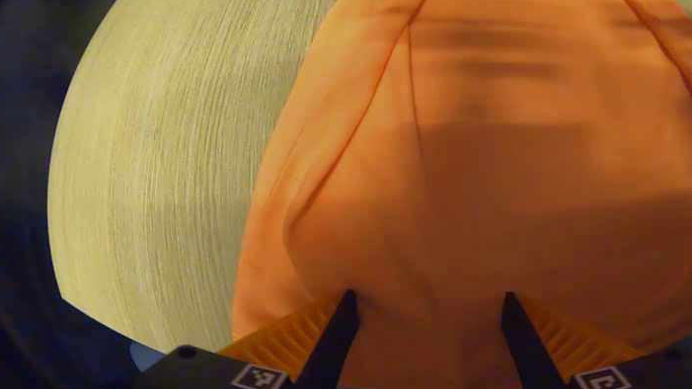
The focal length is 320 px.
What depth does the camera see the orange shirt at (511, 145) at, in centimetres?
The orange shirt at (511, 145) sits about 13.6 cm away.
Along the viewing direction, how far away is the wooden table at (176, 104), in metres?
Looks like 0.210 m.
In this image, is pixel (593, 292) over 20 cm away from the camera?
Nope
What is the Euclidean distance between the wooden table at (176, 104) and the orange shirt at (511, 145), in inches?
Around 9.1 in, point to point.
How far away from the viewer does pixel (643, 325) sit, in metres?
The camera is 0.100 m from pixel (643, 325).
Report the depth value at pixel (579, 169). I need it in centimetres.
Estimated at 12.3 cm.
